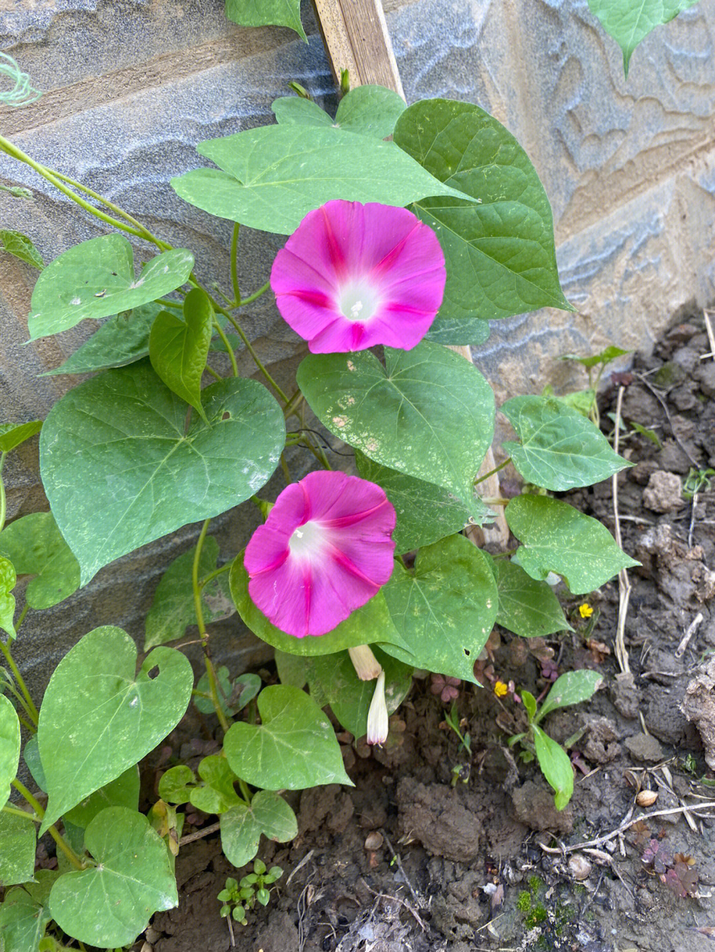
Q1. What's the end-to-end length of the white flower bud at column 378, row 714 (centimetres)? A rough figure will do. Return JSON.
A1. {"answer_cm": 3}

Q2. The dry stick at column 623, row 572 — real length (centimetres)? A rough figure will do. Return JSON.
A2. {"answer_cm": 14}

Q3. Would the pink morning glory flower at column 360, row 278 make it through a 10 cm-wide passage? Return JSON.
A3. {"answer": true}

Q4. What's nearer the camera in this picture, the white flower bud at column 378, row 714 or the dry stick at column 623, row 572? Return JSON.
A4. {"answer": "white flower bud"}

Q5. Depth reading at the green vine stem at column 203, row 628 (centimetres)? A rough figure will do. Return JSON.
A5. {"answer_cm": 36}

